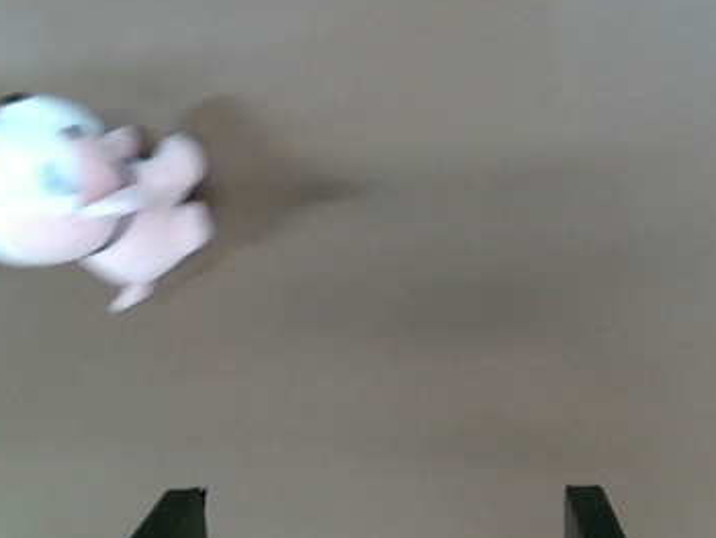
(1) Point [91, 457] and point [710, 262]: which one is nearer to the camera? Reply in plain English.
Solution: In the depth comparison of point [91, 457] and point [710, 262], the closer one is point [710, 262].
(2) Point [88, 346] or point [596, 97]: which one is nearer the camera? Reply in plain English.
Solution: Between point [88, 346] and point [596, 97], the one that comes first in depth is point [596, 97].
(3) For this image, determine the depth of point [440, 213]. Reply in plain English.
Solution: The distance from the camera to point [440, 213] comes out to 0.58 m.
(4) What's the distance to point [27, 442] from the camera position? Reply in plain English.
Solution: Measured from the camera, point [27, 442] is 0.80 m away.
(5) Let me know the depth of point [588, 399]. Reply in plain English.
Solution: The picture puts point [588, 399] at a depth of 0.58 m.
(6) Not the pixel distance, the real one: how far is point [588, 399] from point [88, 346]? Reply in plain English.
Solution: Point [88, 346] lies at a distance from point [588, 399] of about 0.44 m.
